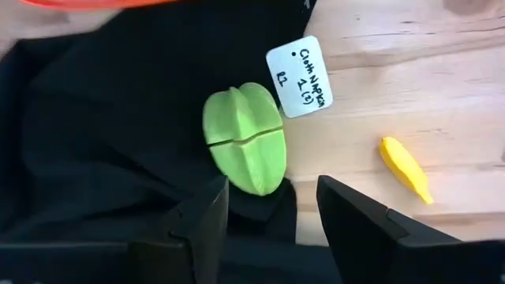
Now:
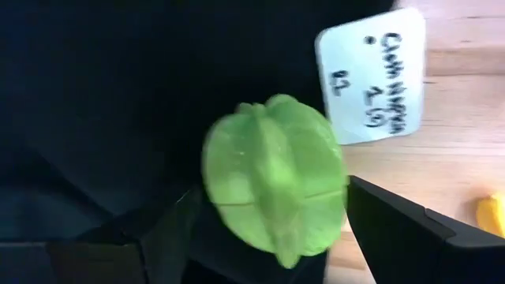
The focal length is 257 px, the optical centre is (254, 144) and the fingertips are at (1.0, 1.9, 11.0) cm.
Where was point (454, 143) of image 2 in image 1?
[356, 109]
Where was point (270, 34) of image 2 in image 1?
[241, 54]
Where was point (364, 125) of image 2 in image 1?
[302, 103]
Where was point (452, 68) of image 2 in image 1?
[342, 65]
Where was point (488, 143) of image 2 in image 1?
[374, 107]
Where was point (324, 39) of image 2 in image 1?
[270, 55]
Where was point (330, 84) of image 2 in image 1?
[277, 80]
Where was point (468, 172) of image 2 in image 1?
[368, 127]
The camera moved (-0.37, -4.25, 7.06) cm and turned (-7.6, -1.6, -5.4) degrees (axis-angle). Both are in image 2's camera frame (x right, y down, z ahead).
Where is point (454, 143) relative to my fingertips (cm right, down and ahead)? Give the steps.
In image 1: (356, 109)
Lens distortion: small
With the camera's turn undone = (356, 109) rotated by (7.6, 1.6, 5.4) degrees = (372, 83)
Parallax in x = 372 − 454 = -82 px
Pixels from centre = 372 − 254 = 118 px
Depth = (focal length × move right − pixels from centre × move ahead) / parallax = (257 × (-0.37) − 118 × 7.06) / (-82) = (-95.09 − 833.08) / (-82) = -928.17 / (-82) = 11.3 cm
Right of the camera ≈ 9.0 cm
Down from the camera ≈ 0.0 cm
From the fingertips = (right, down, depth) − fingertips = (9.0, 0.0, 11.3) − (1.0, 1.9, 11.0) = (8.0, -1.9, 0.3) cm
If I closed now, would that point be between the fingertips? no
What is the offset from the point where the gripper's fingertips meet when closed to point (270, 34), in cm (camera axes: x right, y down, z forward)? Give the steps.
In image 1: (241, 54)
Lens distortion: small, but there's too little parallax to triangulate reliably
Estimated depth ≈ 9.5 cm
Right of the camera = (x − centre x) × depth / focal length = (270 − 254) × 9.5 / 257 = 0.6 cm
Down from the camera = (y − centre y) × depth / focal length = (34 − 144) × 9.5 / 257 = -4.1 cm
From the fingertips = (right, down, depth) − fingertips = (0.6, -4.1, 9.5) − (1.0, 1.9, 11.0) = (-0.4, -6.0, -1.5) cm
If I closed now, would that point be between the fingertips? no
